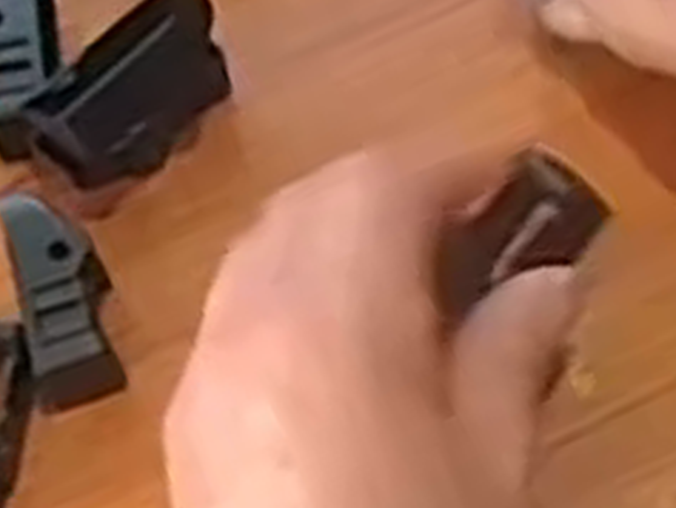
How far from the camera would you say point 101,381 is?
1.402ft

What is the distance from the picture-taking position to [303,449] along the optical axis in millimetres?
340

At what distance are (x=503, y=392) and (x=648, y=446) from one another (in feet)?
0.175

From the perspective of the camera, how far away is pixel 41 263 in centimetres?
42.8

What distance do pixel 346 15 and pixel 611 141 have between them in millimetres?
80

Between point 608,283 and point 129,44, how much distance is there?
0.419 ft

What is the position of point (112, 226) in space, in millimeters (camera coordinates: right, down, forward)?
(-55, -7, 457)

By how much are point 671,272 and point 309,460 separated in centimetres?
12.7

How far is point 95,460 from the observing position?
0.430m

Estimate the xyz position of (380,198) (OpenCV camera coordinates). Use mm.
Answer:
(8, -11, 358)

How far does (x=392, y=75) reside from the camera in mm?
467

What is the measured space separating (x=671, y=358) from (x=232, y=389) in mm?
116

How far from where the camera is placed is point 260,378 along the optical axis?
13.81 inches

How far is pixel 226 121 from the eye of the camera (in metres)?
0.466

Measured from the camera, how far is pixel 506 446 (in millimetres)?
367

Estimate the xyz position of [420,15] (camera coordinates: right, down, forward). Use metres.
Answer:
(0.022, -0.062, 0.475)

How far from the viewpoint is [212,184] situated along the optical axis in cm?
45.8
